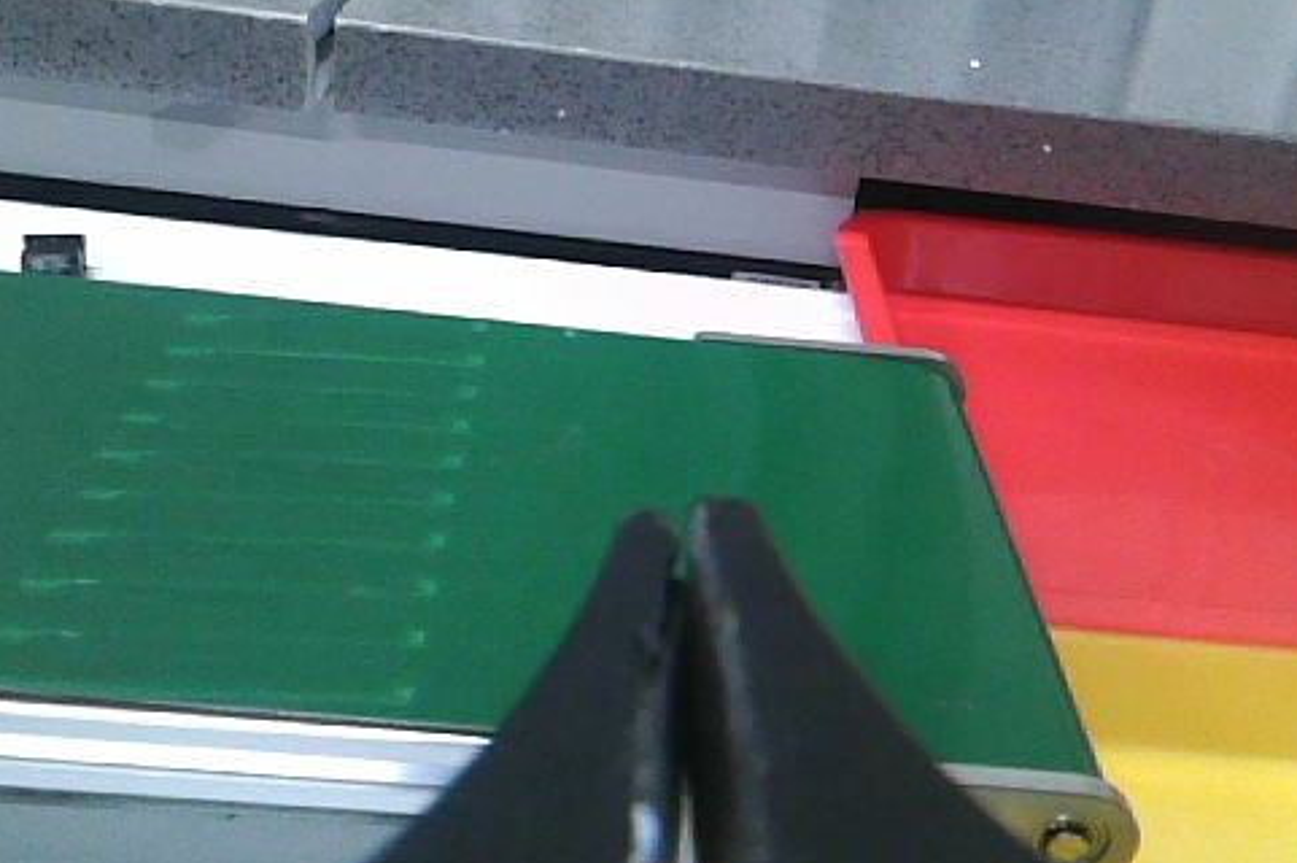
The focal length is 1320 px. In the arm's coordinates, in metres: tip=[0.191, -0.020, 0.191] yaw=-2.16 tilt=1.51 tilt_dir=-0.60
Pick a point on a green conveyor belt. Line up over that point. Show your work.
Green conveyor belt: pixel (368, 497)
Where the gripper would land: below the image
Gap right in the image: about -0.067 m
Gap up in the image: about 0.157 m
Image right, in the arm's axes = (cos(yaw), sin(yaw)) = (cos(-2.16), sin(-2.16)) = (-0.556, -0.831)
Image up, in the arm's axes = (-sin(yaw), cos(yaw)) = (0.831, -0.556)
Move = gap right * image right + gap up * image up = -0.067 * (-0.556, -0.831) + 0.157 * (0.831, -0.556) = (0.168, -0.032) m
Goal = tip + move = (0.191, -0.020) + (0.168, -0.032) = (0.359, -0.052) m
Distance to move = sqrt(0.168^2 + (-0.032)^2) = 0.171 m
Lined up before moving (within 0.02 m)? 0.171 >= 0.02, so no
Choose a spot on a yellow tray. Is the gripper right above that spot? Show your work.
Yellow tray: pixel (1284, 761)
Where the gripper would land: below the image
Gap right in the image: about 0.167 m
Gap up in the image: about 0.173 m
Image right, in the arm's axes = (cos(yaw), sin(yaw)) = (cos(-2.16), sin(-2.16)) = (-0.556, -0.831)
Image up, in the arm's axes = (-sin(yaw), cos(yaw)) = (0.831, -0.556)
Move = gap right * image right + gap up * image up = 0.167 * (-0.556, -0.831) + 0.173 * (0.831, -0.556) = (0.051, -0.235) m
Goal = tip + move = (0.191, -0.020) + (0.051, -0.235) = (0.242, -0.255) m
Distance to move = sqrt(0.051^2 + (-0.235)^2) = 0.240 m
Lined up (within 0.02 m)? 0.240 >= 0.02, so no
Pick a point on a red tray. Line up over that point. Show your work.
Red tray: pixel (1228, 413)
Where the gripper would land: below the image
Gap right in the image: about 0.220 m
Gap up in the image: about 0.350 m
Image right, in the arm's axes = (cos(yaw), sin(yaw)) = (cos(-2.16), sin(-2.16)) = (-0.556, -0.831)
Image up, in the arm's axes = (-sin(yaw), cos(yaw)) = (0.831, -0.556)
Move = gap right * image right + gap up * image up = 0.220 * (-0.556, -0.831) + 0.350 * (0.831, -0.556) = (0.169, -0.377) m
Goal = tip + move = (0.191, -0.020) + (0.169, -0.377) = (0.360, -0.397) m
Distance to move = sqrt(0.169^2 + (-0.377)^2) = 0.413 m
Lined up before moving (within 0.02 m)? 0.413 >= 0.02, so no
